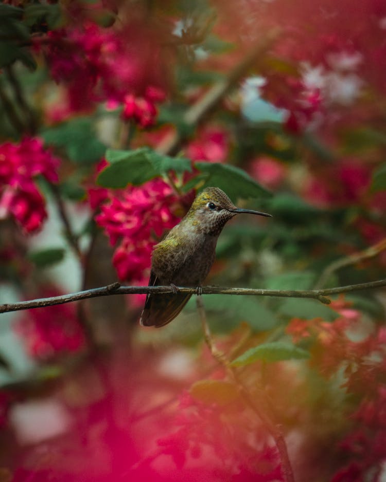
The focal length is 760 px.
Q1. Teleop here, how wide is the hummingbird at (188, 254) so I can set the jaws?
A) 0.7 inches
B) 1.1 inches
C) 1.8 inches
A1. B

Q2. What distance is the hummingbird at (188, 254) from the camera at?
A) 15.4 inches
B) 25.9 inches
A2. A

